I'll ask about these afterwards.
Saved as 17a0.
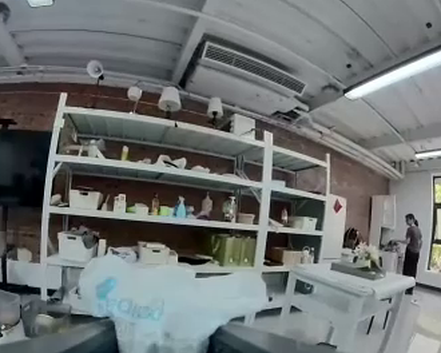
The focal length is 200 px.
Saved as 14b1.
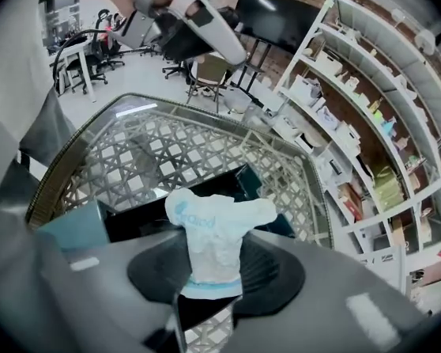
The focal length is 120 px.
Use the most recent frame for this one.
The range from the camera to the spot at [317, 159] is 1.11 m.
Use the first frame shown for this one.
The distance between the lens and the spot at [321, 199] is 2.35 m.
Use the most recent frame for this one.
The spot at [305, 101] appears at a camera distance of 0.93 m.
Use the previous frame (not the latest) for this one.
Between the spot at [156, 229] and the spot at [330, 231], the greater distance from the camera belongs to the spot at [330, 231].
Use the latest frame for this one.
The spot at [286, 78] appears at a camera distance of 0.95 m.
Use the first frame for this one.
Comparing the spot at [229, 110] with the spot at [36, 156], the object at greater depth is the spot at [229, 110].
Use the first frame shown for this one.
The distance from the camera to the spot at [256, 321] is 1.76 m.
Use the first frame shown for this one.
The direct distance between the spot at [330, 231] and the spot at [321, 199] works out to 0.44 m.
